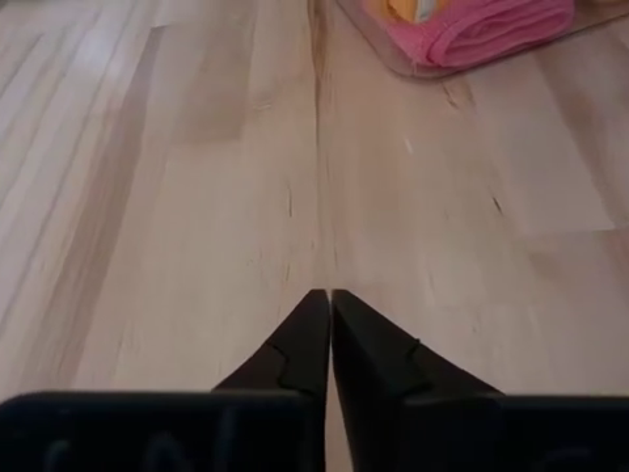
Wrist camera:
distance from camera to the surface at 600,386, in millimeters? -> 157 mm
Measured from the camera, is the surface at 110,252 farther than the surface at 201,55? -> Nope
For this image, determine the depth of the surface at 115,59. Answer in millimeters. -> 334 mm
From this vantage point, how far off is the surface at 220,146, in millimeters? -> 258 mm
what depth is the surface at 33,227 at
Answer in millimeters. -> 241 mm
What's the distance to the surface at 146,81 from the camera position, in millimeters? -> 310 mm
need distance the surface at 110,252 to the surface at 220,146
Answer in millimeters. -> 90 mm
